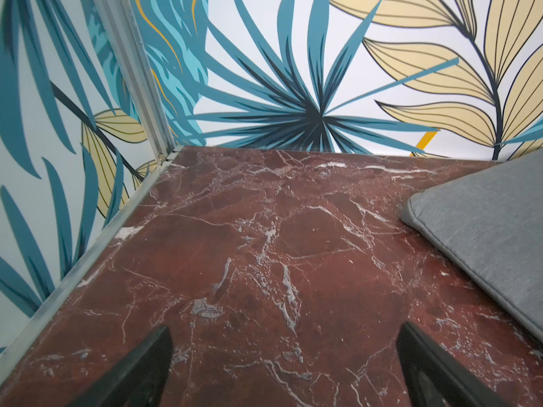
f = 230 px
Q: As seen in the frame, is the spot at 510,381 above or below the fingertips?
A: below
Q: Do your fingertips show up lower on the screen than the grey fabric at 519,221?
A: yes
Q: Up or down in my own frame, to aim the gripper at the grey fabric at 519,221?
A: down
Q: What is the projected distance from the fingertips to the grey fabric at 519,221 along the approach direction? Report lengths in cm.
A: 15.9 cm
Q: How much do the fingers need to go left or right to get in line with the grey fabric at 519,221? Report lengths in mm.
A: 267 mm right
